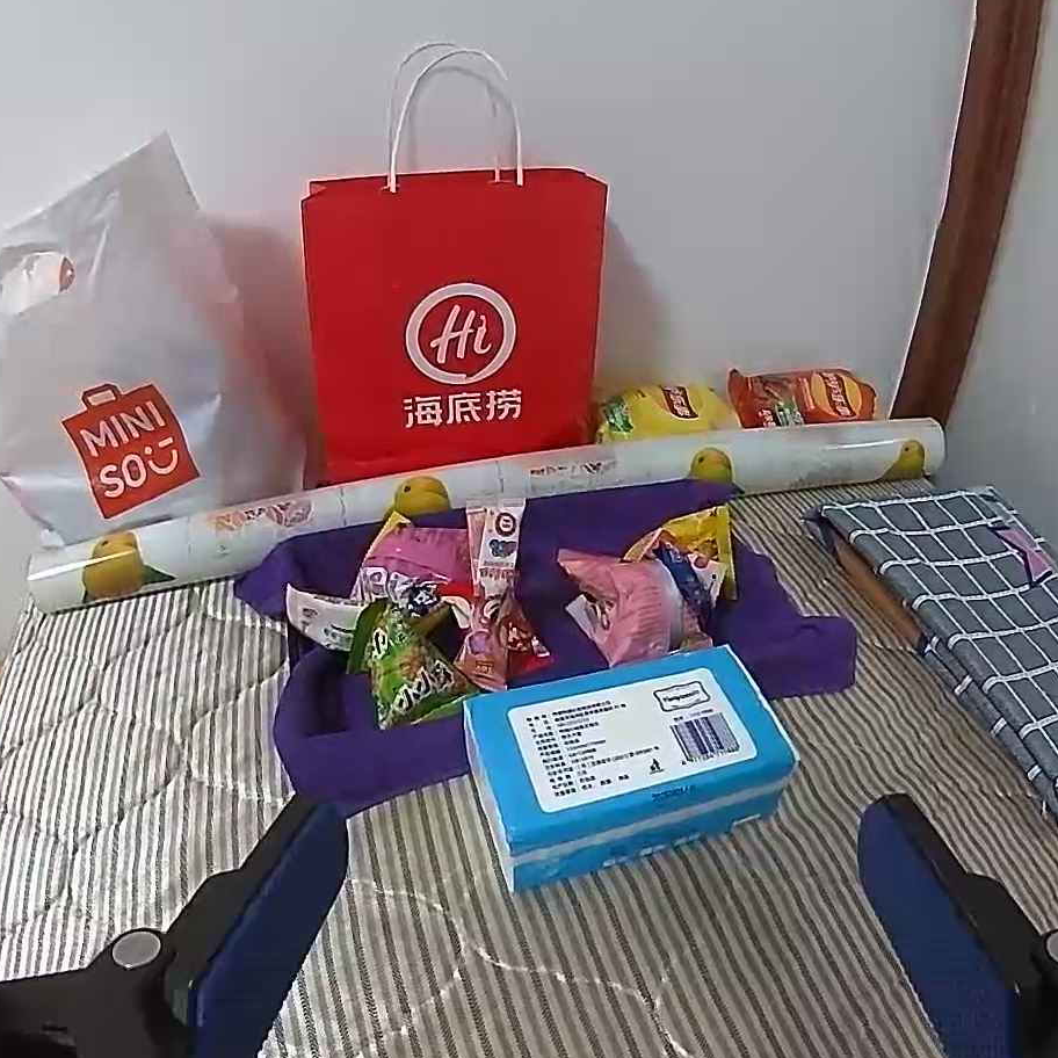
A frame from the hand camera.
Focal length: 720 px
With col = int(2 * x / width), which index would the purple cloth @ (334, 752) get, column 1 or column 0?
column 0
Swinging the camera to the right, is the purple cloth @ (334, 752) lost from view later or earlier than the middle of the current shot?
earlier
